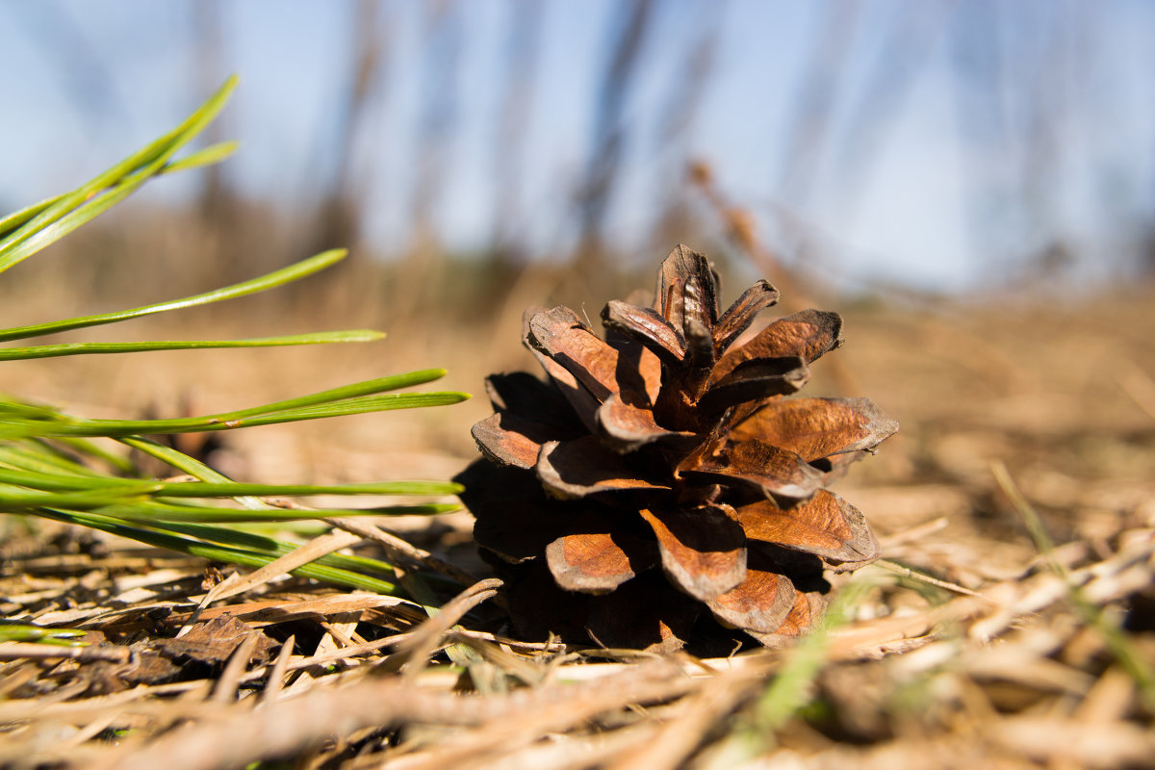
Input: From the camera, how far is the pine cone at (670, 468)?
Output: 9.2 centimetres.
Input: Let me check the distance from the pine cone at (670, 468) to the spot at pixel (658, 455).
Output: 0.2 centimetres.
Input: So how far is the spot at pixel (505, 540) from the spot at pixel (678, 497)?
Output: 2.0 centimetres.
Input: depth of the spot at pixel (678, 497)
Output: 9.3 centimetres.
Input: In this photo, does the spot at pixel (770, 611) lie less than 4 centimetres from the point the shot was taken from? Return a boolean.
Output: False
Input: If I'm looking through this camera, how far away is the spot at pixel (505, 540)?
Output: 9.2 centimetres.
